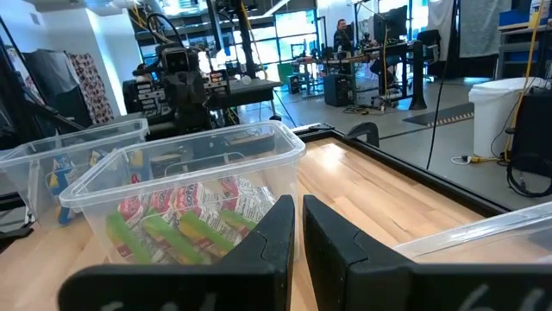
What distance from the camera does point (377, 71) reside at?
4594 millimetres

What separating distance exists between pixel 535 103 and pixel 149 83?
2.31m

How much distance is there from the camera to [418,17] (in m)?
5.33

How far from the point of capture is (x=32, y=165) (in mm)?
476

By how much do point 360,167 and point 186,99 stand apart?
14.83 inches

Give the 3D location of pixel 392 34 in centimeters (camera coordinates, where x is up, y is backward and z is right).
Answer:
(194.2, -438.2, 186.6)

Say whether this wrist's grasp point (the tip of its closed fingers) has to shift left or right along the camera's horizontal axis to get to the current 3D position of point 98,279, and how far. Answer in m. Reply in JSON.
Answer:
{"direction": "left", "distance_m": 0.032}

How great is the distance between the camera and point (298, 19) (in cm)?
511.2

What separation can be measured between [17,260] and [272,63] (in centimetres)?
526.4

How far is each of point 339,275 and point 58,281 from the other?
46.4 cm

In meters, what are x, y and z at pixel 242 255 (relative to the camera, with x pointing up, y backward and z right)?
(-0.022, -0.062, -0.007)

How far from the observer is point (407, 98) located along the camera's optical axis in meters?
4.54

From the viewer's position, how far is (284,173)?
11.84 inches

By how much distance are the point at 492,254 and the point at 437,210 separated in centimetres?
9.9

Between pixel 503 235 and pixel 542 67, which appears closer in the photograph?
pixel 503 235

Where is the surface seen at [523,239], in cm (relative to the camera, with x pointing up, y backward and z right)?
(-9.8, -32.7, 29.6)

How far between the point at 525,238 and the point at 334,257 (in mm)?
389

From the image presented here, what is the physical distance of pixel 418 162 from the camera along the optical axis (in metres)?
2.50

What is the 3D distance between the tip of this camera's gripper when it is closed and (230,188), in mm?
195

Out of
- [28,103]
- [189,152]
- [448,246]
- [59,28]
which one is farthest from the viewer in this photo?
[59,28]

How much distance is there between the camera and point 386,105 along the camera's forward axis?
4.56 m

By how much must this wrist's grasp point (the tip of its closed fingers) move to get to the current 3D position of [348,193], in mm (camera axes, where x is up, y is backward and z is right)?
(-46, -383, 120)

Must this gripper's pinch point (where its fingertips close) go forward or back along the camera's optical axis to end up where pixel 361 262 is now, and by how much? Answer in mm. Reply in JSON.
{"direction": "back", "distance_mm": 51}

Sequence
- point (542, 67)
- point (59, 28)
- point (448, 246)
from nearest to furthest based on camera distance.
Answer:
point (448, 246) → point (542, 67) → point (59, 28)

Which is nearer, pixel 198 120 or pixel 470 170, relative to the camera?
pixel 198 120

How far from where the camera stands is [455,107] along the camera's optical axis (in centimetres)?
402.6
